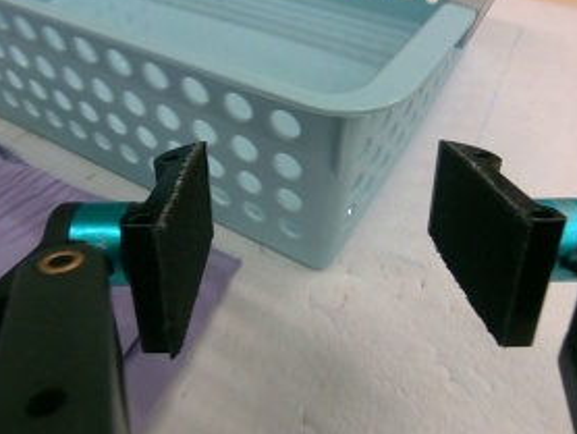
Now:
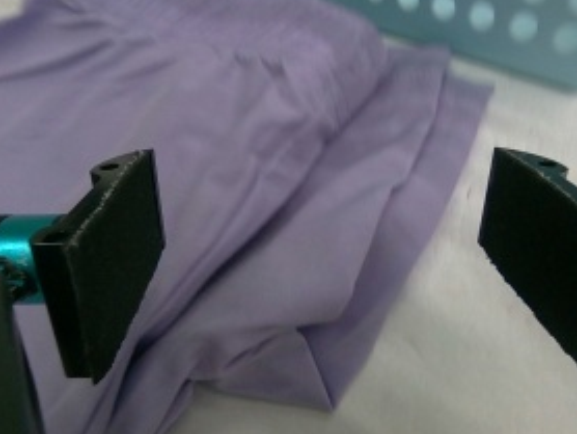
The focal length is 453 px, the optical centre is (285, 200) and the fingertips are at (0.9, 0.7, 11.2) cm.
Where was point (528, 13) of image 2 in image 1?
[253, 203]
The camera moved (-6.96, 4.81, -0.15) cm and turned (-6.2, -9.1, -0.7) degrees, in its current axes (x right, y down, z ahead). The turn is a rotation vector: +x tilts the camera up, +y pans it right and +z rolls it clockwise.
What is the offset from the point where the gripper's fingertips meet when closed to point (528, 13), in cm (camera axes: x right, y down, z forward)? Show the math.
Same point in image 1: (253, 203)
Lens distortion: small
Without the rotation = (253, 203) rotated by (6.2, 9.1, 0.7) degrees = (325, 154)
Shift in x = 325 - 528 = -203 px
Pixels from centre = 325 - 285 = 40 px
Depth = (focal length * move right - pixels from centre * move ahead) / shift = (453 * (-6.96) - 40 * (-0.15)) / (-203) = (-3152.88 - (-6)) / (-203) = -3146.88 / (-203) = 15.5 cm
Right of the camera = (x - centre x) * depth / focal length = (528 - 285) * 15.5 / 453 = 8.3 cm
Down from the camera = (y - centre y) * depth / focal length = (13 - 200) * 15.5 / 453 = -6.4 cm
Offset = (right, down, depth) - fingertips = (8.3, -6.4, 15.5) - (0.9, 0.7, 11.2) = (7.4, -7.1, 4.3) cm
Between the fingers? no
